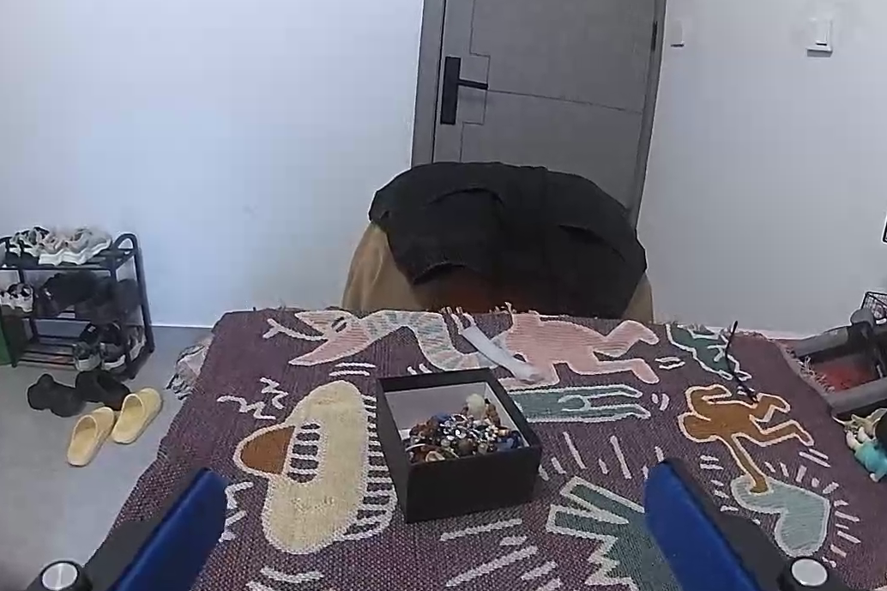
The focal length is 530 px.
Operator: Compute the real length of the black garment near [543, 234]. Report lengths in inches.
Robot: 19.0
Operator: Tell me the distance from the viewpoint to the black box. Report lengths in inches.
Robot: 14.7
